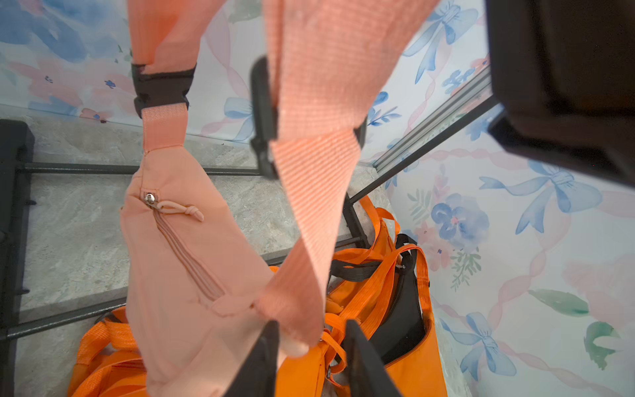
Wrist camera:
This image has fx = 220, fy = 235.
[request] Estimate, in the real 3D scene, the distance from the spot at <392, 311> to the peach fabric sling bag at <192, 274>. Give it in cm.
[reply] 43.6 cm
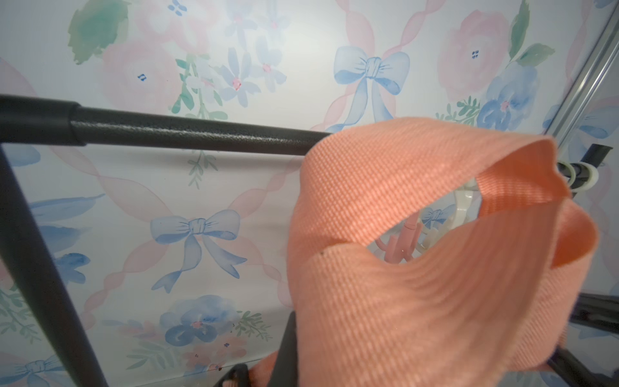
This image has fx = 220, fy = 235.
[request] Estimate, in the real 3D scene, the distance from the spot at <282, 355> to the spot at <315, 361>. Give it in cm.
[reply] 1.1 cm
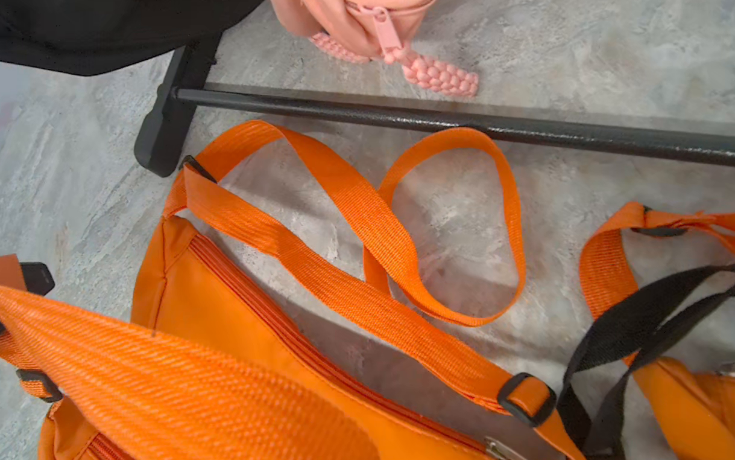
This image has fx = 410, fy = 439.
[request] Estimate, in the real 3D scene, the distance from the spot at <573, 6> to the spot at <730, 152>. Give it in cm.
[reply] 12.5 cm
